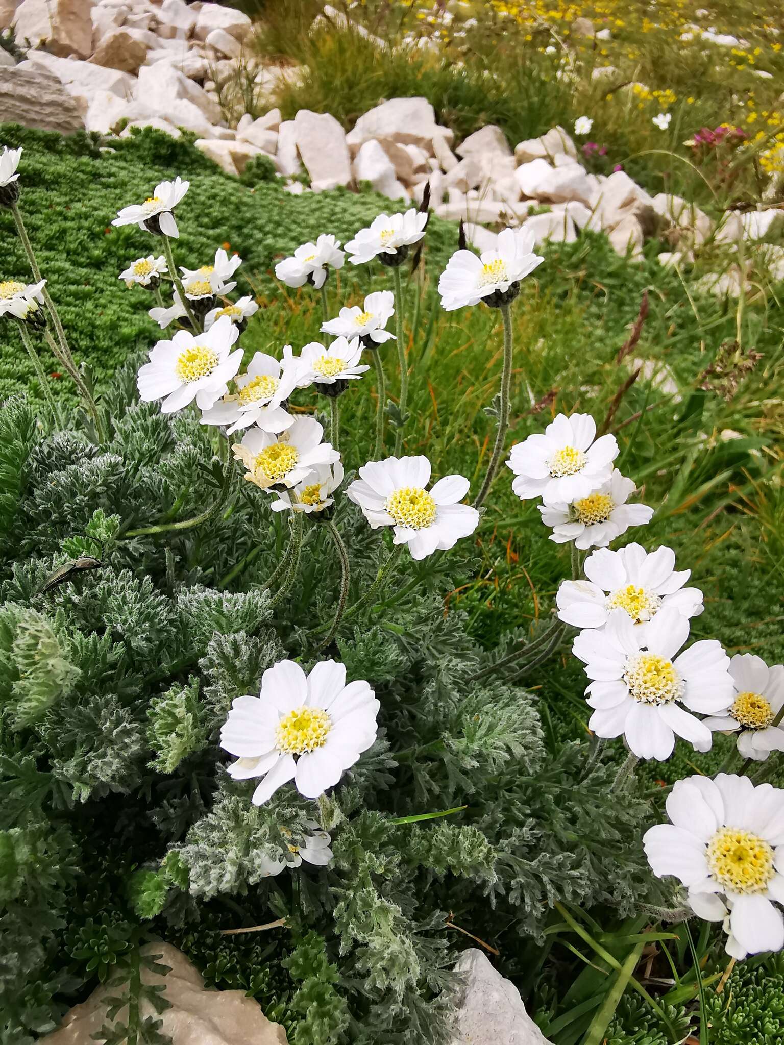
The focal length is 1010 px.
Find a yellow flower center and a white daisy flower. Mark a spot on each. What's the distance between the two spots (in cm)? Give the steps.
Yellow flower center: pixel (740, 861), depth: about 17.7 cm
White daisy flower: pixel (654, 683), depth: about 19.0 cm
Offset in the image plane: about 3.2 cm
Depth offset = 19.0 - 17.7 = 1.3 cm
Straight-line distance = sqrt(offset in the image plane^2 + depth offset^2) = sqrt(3.2^2 + 1.3^2) = 3.5 cm
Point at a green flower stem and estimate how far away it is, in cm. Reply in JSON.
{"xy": [503, 407], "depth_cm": 22.1}
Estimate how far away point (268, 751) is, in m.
0.181
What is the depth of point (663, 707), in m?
0.190
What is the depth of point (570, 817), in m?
0.245
